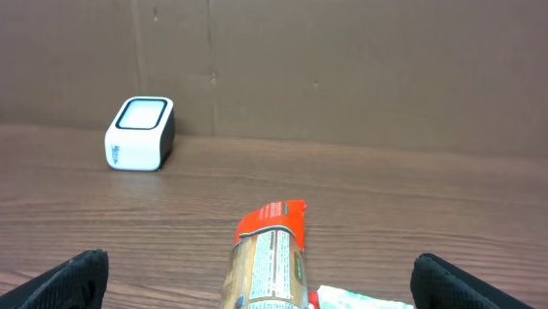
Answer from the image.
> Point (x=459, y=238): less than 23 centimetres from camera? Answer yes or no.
No.
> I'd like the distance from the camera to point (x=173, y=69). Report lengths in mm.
594 millimetres.
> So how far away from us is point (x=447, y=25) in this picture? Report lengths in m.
0.519 metres.
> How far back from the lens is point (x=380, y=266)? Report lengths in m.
0.345 metres.
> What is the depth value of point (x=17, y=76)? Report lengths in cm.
63.3 centimetres.
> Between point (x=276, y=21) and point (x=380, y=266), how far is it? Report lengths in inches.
16.2 inches.
